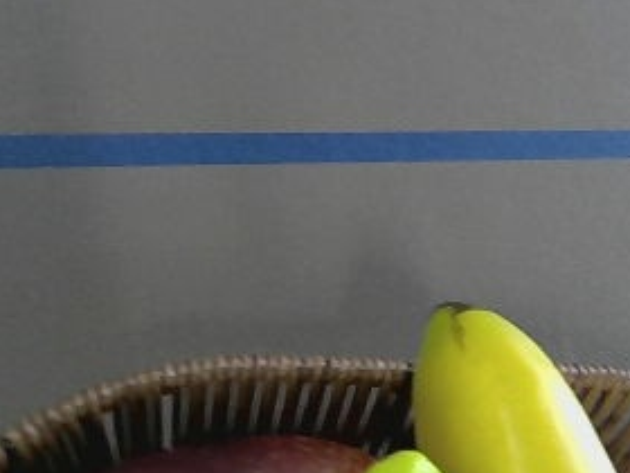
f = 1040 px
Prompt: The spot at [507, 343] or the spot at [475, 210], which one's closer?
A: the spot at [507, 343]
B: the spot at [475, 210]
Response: A: the spot at [507, 343]

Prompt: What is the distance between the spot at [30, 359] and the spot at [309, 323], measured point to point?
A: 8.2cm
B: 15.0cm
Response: A: 8.2cm

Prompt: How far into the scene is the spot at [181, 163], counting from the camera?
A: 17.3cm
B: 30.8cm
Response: B: 30.8cm

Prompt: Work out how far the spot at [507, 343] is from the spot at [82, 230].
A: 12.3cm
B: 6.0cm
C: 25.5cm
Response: A: 12.3cm

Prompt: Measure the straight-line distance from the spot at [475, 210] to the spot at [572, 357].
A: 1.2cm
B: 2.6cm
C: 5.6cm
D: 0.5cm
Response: C: 5.6cm

